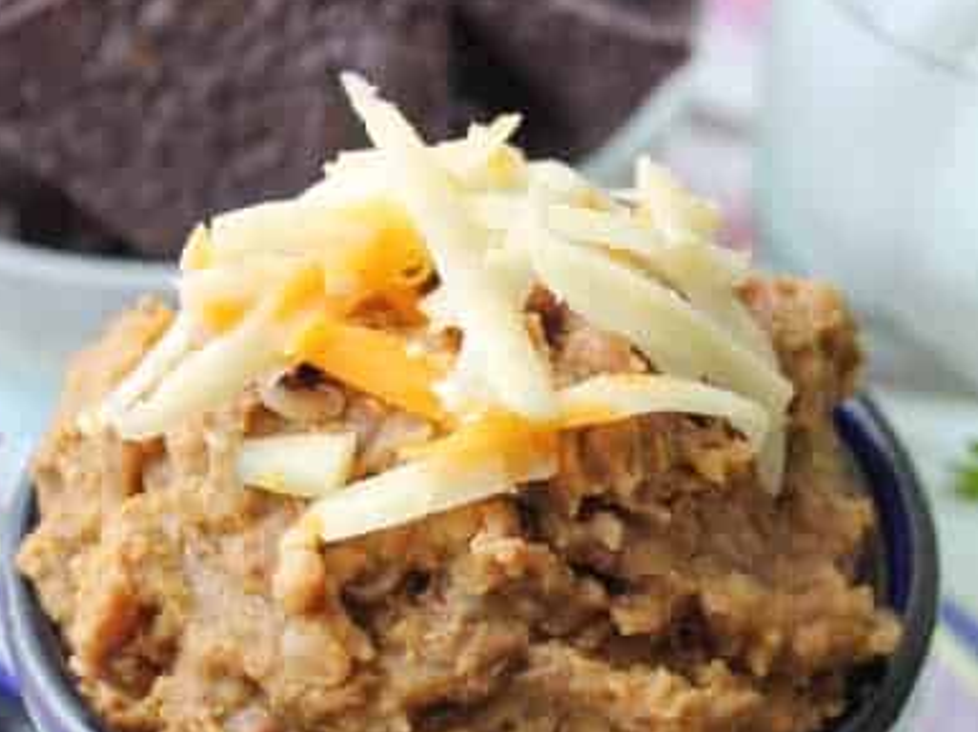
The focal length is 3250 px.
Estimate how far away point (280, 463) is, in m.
0.31
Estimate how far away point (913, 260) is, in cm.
48.6
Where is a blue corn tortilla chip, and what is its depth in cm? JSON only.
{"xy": [224, 44], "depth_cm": 44.7}
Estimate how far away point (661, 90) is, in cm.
49.9
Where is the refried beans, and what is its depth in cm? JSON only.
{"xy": [471, 606], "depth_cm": 31.0}
